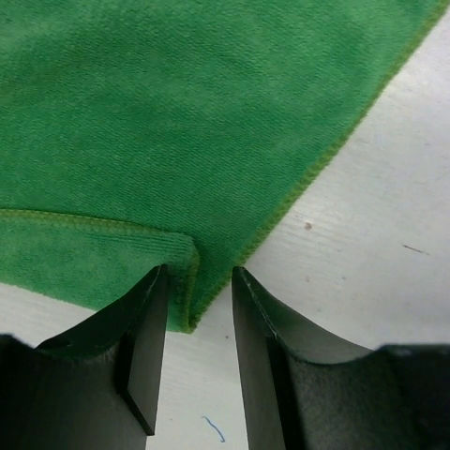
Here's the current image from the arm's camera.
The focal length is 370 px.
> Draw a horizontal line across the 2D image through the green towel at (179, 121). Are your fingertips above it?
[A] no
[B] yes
A
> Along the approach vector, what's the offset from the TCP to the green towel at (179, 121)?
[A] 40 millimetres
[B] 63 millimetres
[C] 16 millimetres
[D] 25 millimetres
A
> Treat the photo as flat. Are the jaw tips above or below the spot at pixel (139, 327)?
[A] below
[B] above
B
